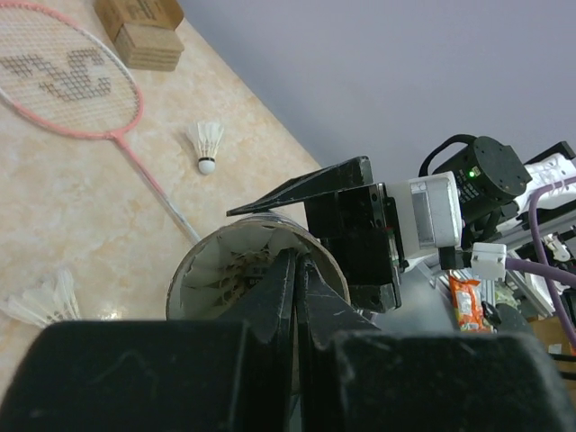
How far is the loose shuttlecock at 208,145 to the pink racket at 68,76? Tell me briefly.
Close to 8.7 inches.

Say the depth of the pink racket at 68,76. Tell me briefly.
That's 20.1 inches.

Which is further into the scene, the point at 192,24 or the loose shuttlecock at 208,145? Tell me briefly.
It would be the point at 192,24.

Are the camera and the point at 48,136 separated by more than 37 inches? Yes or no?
No.

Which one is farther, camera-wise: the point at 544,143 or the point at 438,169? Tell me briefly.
the point at 544,143

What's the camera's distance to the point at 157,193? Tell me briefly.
Somewhere near 20.6 inches.

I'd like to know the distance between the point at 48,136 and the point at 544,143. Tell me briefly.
Just about 32.8 inches.

